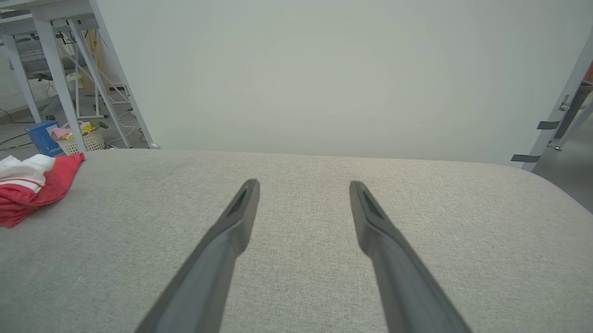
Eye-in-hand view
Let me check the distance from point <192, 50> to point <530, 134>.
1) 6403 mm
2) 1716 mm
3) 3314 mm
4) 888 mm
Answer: 4) 888 mm
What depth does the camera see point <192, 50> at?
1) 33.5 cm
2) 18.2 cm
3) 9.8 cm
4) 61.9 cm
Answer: 4) 61.9 cm
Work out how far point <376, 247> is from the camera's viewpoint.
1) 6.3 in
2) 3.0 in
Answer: 2) 3.0 in
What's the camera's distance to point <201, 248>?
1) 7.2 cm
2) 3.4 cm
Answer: 1) 7.2 cm
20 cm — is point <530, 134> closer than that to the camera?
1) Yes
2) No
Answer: 2) No
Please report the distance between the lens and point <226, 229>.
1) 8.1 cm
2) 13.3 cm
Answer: 1) 8.1 cm
